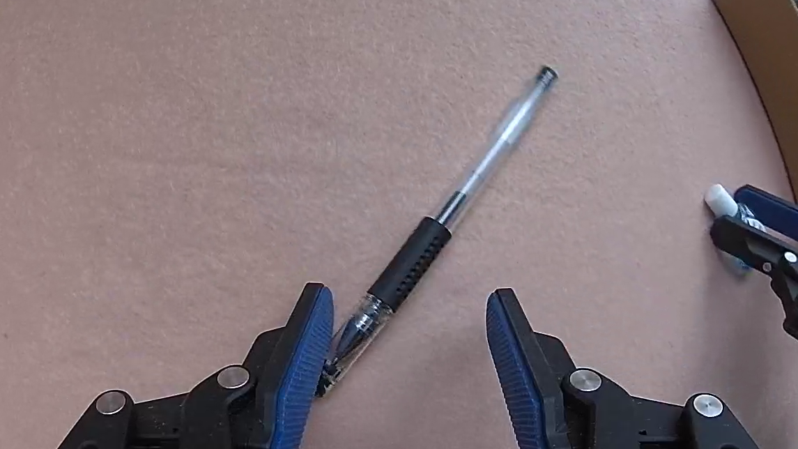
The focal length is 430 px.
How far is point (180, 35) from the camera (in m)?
0.133
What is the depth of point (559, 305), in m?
0.149
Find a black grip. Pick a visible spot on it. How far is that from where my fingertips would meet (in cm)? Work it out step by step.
Where the fingertips would meet: pixel (409, 293), depth: about 13.1 cm
Black grip: pixel (428, 237), depth: about 13.8 cm
Ahead = object depth - fingertip depth = 13.8 - 13.1 = 0.7 cm
Right of the fingertips: about 0.6 cm
Down from the fingertips: about -1.7 cm
Distance = sqrt(ahead^2 + right^2 + down^2) = sqrt(0.7^2 + 0.6^2 + (-1.7)^2) = 1.9 cm
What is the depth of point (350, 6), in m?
0.156
